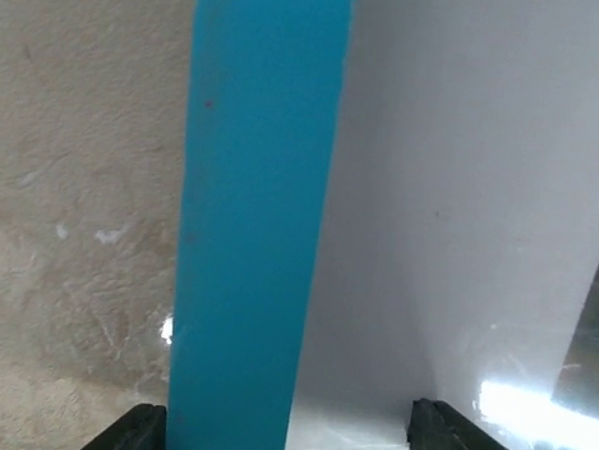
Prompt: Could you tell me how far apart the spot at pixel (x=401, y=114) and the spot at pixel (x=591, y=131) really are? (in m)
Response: 0.032

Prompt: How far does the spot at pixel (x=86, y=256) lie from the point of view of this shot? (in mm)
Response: 98

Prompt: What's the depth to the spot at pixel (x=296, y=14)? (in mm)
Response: 69

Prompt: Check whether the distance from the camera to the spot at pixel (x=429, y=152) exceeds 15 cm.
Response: No.

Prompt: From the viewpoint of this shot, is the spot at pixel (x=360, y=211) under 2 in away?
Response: No.

